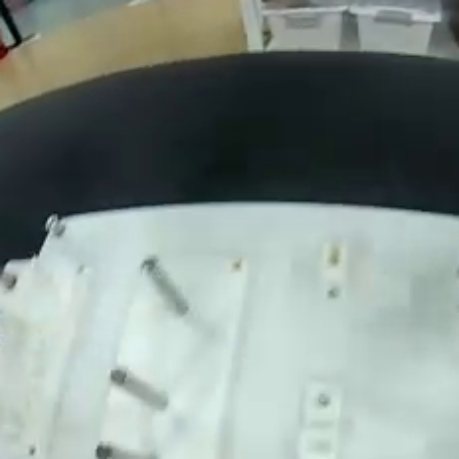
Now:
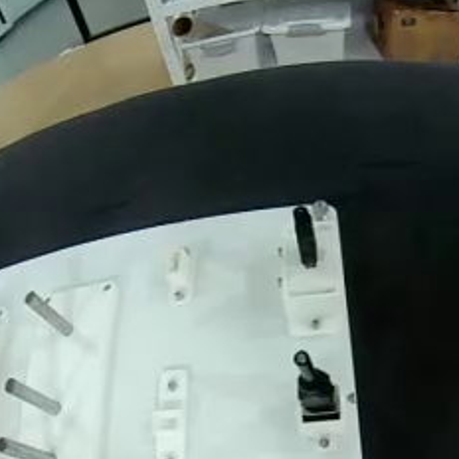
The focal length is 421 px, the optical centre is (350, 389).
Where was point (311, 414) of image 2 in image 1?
out of view
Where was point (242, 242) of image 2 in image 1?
[407, 246]
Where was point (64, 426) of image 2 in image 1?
[172, 426]
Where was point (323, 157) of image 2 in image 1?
out of view
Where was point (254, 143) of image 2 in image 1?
[403, 135]
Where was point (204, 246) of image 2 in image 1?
[362, 241]
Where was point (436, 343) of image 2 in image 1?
out of view
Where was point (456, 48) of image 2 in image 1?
out of view
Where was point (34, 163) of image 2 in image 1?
[126, 103]
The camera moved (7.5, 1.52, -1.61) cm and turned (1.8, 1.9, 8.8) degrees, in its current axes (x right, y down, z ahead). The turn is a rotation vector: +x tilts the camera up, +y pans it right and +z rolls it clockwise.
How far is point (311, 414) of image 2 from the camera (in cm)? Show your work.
In image 1: out of view, so can't triangulate
Depth by eye ≈ 18.3 cm
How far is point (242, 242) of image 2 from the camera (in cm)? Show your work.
In image 1: (407, 246)
Lens distortion: too large to triangulate
Depth by eye ≈ 23.7 cm
